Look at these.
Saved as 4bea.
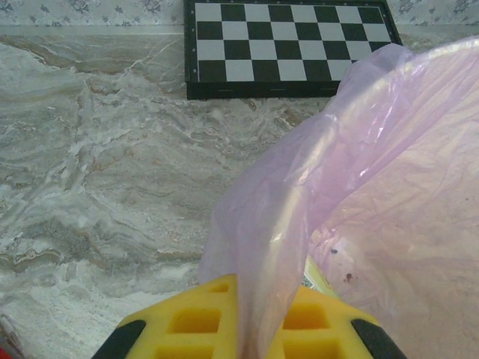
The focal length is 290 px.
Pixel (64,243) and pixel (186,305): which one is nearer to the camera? pixel (186,305)
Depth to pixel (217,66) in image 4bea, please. ~43.2 cm
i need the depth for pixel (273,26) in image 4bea ~47.1 cm
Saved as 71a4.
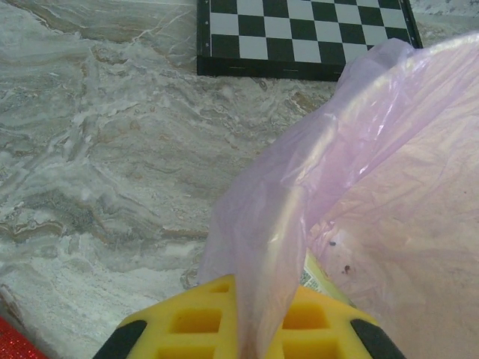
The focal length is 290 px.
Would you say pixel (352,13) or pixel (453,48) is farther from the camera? pixel (352,13)
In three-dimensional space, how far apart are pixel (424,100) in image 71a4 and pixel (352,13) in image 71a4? ~42.7 cm
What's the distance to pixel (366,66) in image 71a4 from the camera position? ~10.4 cm
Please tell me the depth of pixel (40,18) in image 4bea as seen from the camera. ~48.7 cm
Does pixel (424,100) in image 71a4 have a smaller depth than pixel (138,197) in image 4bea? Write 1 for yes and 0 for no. 1
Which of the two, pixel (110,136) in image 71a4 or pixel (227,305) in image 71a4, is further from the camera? pixel (110,136) in image 71a4
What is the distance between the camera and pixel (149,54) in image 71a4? ~43.7 cm
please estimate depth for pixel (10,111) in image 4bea ~41.9 cm
